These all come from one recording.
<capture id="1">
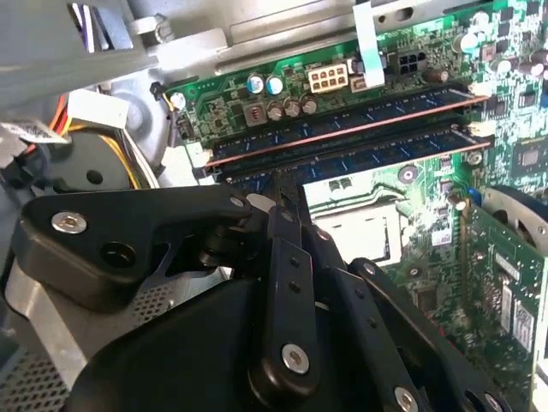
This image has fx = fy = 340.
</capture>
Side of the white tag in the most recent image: left.
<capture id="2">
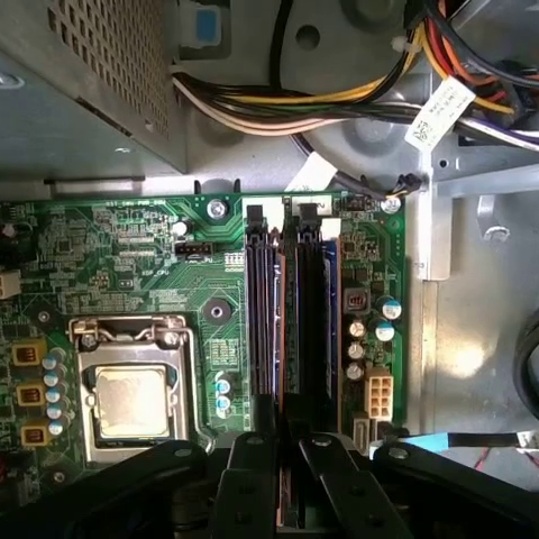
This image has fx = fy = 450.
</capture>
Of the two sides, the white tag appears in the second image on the right.
